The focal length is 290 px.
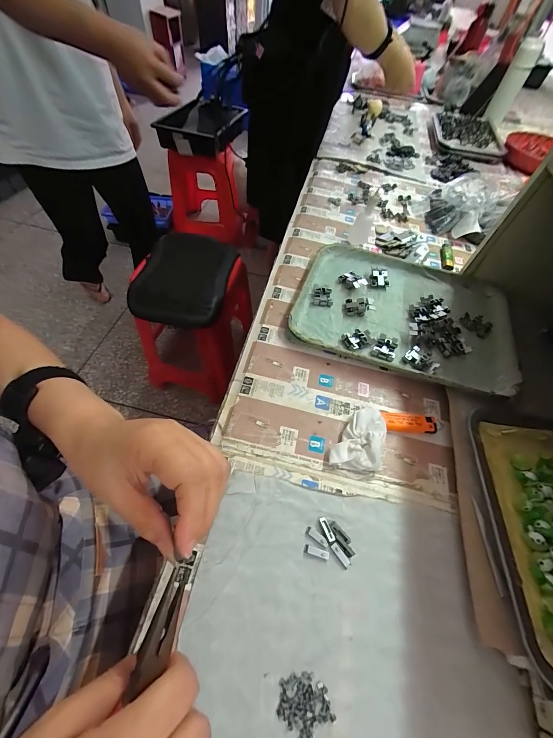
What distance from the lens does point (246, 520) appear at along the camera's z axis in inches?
12.07

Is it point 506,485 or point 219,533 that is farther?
point 506,485

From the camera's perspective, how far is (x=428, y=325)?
0.459 meters

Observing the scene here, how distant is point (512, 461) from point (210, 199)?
199.5 centimetres

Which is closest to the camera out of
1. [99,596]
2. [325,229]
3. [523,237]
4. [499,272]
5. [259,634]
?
[259,634]

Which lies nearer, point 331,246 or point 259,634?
point 259,634

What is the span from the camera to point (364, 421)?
365 millimetres

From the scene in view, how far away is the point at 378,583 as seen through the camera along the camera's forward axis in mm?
288

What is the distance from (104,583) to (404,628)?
33.2 cm

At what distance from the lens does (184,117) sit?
142.5 cm

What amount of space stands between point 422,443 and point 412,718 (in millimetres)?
252

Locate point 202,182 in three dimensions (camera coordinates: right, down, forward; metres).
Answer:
(-0.435, -1.094, 1.693)

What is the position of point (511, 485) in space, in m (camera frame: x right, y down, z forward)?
(0.273, 0.136, 0.334)

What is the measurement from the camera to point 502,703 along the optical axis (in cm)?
25.0

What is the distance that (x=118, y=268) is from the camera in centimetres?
151.8

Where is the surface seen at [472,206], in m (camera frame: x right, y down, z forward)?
(0.431, -0.357, 0.634)

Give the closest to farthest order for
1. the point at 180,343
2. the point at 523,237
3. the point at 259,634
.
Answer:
the point at 259,634, the point at 523,237, the point at 180,343

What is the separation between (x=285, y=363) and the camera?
423 millimetres

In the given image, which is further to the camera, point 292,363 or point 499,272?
point 499,272

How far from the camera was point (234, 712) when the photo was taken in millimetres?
231

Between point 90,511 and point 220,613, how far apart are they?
190mm

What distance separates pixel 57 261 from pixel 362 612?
1.851 metres

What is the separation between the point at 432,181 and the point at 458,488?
83.7 centimetres
